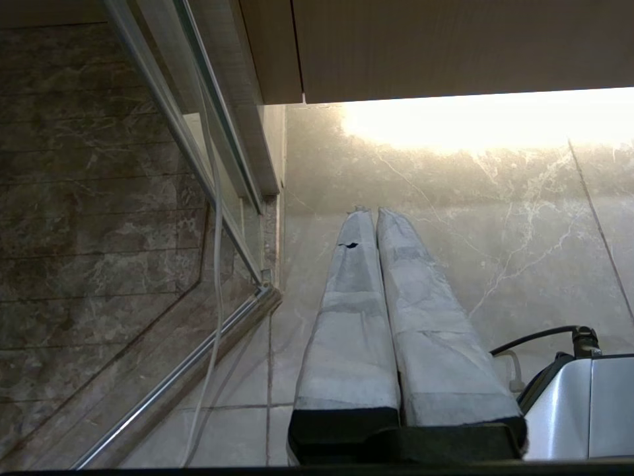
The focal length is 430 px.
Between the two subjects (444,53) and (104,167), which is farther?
(104,167)

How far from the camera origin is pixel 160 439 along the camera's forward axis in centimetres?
53.4

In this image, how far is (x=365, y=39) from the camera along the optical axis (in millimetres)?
489

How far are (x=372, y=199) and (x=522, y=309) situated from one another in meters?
0.281

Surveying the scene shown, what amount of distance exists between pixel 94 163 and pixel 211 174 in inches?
17.71

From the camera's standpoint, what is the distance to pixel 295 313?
615mm

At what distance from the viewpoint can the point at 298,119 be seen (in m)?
0.773

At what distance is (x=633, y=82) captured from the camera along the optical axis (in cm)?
54.6

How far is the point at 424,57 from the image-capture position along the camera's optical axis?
0.513 metres

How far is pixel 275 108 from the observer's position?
0.648 metres

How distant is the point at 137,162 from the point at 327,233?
0.339 metres

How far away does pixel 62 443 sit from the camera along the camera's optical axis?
0.524 metres

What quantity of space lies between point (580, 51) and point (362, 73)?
0.267m

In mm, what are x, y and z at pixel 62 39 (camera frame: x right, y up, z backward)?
(-496, 387, -861)

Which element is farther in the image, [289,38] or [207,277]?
[207,277]

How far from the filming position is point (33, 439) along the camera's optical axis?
530 mm

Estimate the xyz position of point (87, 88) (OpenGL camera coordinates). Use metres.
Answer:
(-0.419, 0.273, -0.804)

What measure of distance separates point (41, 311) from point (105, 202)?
0.185m

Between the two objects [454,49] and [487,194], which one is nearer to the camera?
[454,49]

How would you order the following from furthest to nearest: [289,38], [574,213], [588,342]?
[574,213] → [289,38] → [588,342]

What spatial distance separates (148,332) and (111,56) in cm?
53.8

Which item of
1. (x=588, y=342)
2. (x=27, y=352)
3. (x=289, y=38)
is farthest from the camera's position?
(x=27, y=352)

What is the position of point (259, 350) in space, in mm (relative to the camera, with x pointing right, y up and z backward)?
(-79, -155, -590)
